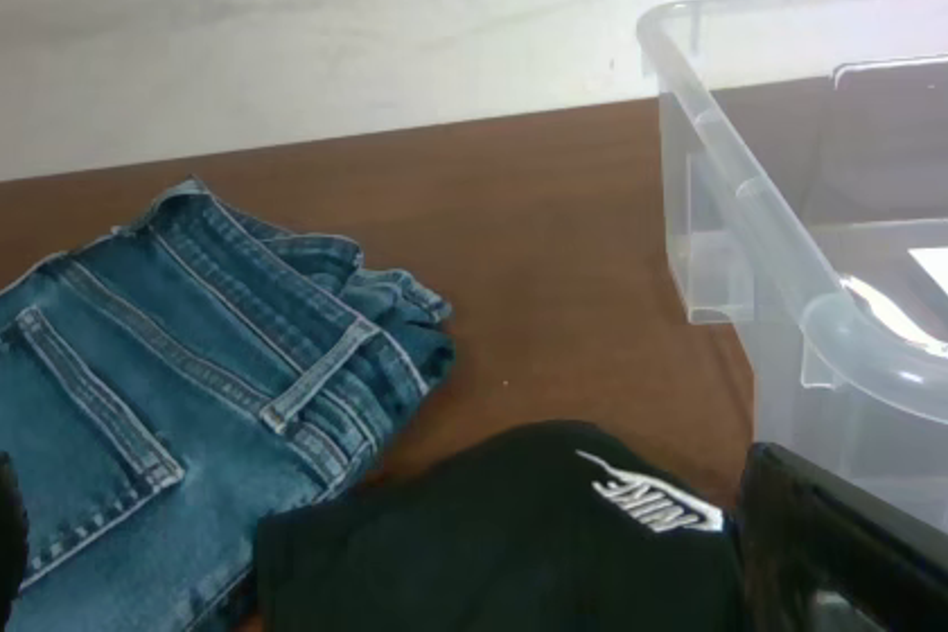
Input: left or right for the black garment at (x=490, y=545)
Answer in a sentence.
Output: For alignment with the black garment, the direction of travel is right.
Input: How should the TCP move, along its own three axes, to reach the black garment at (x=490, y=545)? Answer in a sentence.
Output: In the end effector's own frame, reaching the black garment at (x=490, y=545) takes a move of 3.3 cm right, 11.9 cm down and 9.2 cm forward.
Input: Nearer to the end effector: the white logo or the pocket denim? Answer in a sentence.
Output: Considering the pocket denim and the white logo, the one nearest the gripper tips turns out to be the white logo.
